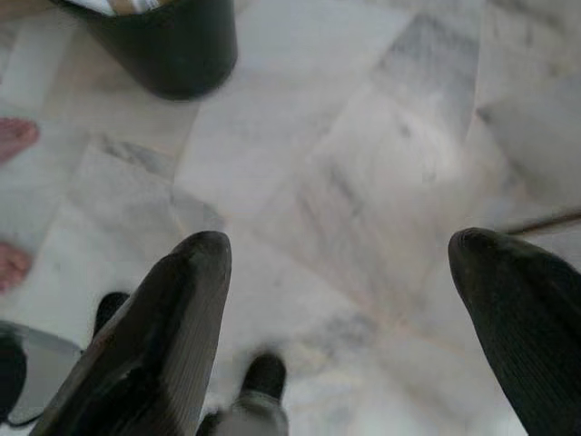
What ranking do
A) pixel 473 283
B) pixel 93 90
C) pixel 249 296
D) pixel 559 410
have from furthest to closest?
pixel 93 90
pixel 249 296
pixel 473 283
pixel 559 410

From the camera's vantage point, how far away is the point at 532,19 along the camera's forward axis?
841mm

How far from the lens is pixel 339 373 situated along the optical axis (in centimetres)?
65.9

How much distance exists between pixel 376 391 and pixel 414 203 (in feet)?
1.16

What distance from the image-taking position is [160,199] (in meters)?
0.72

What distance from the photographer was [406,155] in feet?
2.42

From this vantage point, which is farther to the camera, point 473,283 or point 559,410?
point 473,283

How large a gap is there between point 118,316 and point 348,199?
2.206 feet

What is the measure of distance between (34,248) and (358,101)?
702 mm

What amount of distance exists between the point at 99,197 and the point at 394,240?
22.92 inches

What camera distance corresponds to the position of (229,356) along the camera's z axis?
663mm

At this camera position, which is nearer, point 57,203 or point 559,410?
point 559,410

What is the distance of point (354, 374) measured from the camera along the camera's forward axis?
659mm

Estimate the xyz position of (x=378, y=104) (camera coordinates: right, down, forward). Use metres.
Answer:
(0.188, -0.224, 0.757)

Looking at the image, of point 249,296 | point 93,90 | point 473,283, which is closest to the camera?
point 473,283

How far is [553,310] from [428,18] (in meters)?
0.90

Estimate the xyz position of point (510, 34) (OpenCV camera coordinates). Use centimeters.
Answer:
(50.6, -40.1, 82.7)

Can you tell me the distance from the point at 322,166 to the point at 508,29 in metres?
0.55

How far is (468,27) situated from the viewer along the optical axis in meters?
0.81

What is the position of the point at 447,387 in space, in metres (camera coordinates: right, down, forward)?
(0.290, 0.316, 0.663)

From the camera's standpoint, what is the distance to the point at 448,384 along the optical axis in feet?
2.18

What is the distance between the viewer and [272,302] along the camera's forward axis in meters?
0.68

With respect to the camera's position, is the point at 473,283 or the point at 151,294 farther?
the point at 473,283
